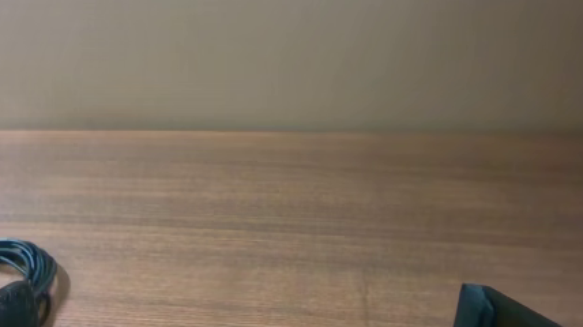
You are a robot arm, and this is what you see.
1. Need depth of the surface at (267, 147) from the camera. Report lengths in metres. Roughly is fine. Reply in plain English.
The surface at (267, 147) is at a depth of 0.59 m.
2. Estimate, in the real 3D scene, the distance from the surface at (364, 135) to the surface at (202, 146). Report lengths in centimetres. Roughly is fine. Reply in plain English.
distance from the surface at (364, 135) to the surface at (202, 146) is roughly 23 cm
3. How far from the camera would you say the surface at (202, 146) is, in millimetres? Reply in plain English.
The surface at (202, 146) appears at a camera distance of 591 mm.
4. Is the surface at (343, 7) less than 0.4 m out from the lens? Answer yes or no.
no
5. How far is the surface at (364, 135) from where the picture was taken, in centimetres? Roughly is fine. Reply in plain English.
Measured from the camera, the surface at (364, 135) is 63 cm away.
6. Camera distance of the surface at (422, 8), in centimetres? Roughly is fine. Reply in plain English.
From the lens, the surface at (422, 8) is about 57 cm away.
